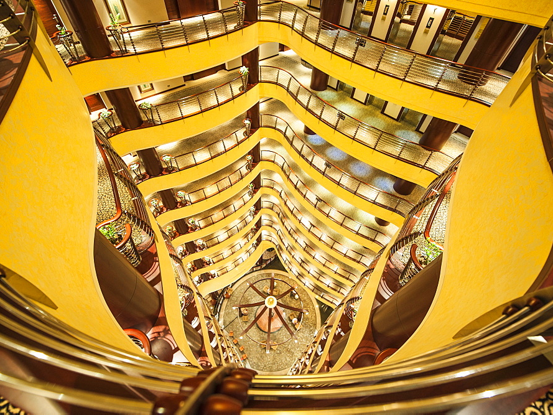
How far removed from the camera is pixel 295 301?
617 inches

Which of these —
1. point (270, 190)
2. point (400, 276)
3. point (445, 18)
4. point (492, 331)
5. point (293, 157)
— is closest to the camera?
point (492, 331)

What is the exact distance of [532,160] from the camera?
216cm

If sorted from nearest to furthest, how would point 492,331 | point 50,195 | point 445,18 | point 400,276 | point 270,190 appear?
point 492,331
point 50,195
point 400,276
point 445,18
point 270,190

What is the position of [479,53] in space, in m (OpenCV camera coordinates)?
(4.49, -3.39, 5.78)

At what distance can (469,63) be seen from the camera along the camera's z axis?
607cm

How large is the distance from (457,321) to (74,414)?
2.91 metres

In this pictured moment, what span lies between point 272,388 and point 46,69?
3.66 metres

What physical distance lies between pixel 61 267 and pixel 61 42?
5.01 m

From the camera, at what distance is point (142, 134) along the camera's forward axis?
7.45 meters

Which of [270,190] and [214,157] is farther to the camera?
[270,190]

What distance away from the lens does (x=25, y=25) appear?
250 centimetres

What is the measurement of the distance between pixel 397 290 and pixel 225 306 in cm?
1291

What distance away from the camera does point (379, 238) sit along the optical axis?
32.5 feet

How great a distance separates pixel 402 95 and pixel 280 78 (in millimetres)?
5357

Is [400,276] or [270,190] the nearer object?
[400,276]

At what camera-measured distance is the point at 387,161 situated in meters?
7.61

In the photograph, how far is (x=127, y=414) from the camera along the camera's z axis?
113cm

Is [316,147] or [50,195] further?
[316,147]

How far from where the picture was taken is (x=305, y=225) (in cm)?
1258

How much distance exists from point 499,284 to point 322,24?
8.85 m

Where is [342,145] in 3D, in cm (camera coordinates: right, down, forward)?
(214, -199, 847)

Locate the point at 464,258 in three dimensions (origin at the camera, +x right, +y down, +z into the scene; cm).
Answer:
(193, 53, 269)
